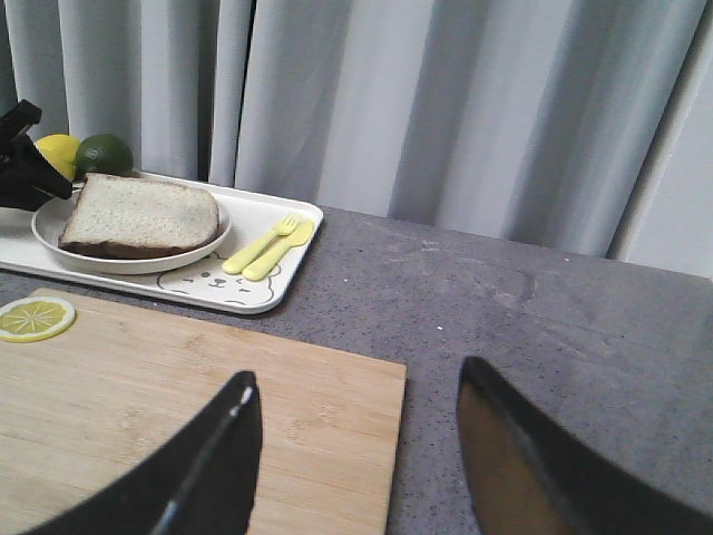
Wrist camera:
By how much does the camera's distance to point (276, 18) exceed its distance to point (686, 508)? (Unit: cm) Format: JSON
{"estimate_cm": 61.4}
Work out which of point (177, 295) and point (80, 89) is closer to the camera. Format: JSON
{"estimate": "point (177, 295)"}
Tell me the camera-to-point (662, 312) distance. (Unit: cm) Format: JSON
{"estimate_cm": 62.2}
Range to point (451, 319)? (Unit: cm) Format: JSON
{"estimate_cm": 55.4}
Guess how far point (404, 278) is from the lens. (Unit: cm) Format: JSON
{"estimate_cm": 61.5}
